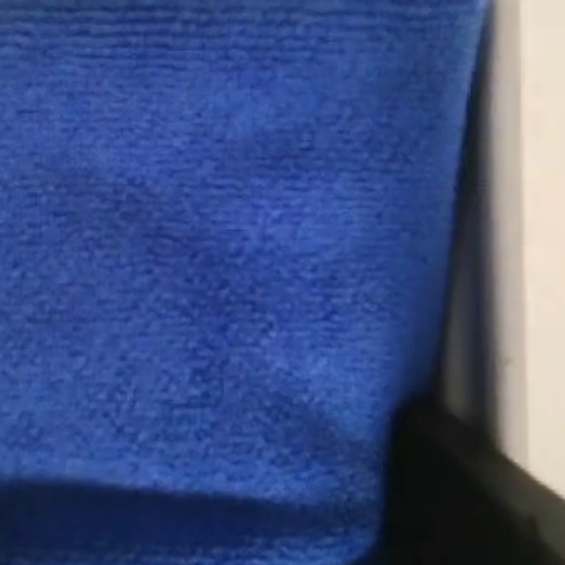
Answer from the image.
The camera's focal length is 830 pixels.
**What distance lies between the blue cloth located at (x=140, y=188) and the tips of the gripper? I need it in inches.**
1.7 in.

